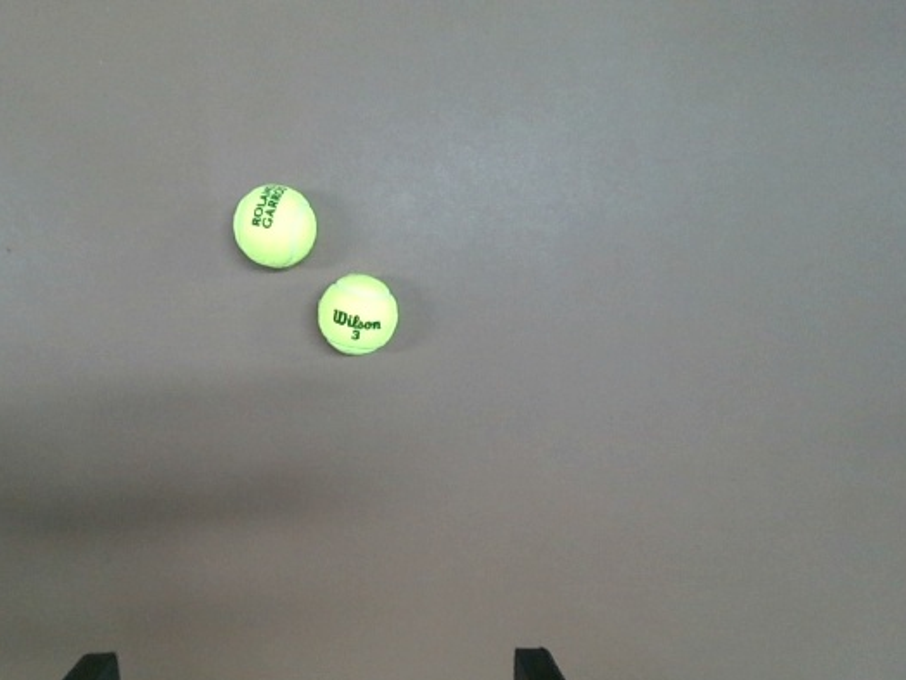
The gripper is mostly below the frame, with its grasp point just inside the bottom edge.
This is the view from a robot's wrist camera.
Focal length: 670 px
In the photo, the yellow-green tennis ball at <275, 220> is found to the left of the gripper.
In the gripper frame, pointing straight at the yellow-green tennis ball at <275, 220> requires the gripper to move up.
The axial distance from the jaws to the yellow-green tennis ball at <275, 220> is 387 mm.
